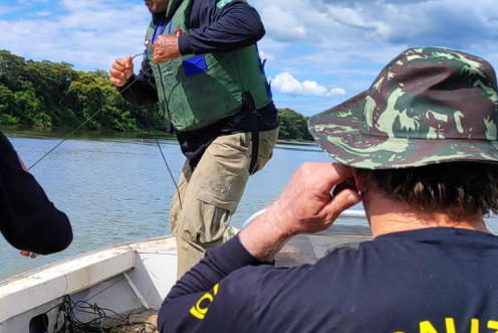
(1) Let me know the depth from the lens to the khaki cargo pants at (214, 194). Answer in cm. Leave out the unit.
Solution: 315.6
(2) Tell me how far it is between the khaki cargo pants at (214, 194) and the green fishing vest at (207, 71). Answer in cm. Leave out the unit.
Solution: 45.7
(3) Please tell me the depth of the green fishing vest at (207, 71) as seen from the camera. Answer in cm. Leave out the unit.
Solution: 321.3
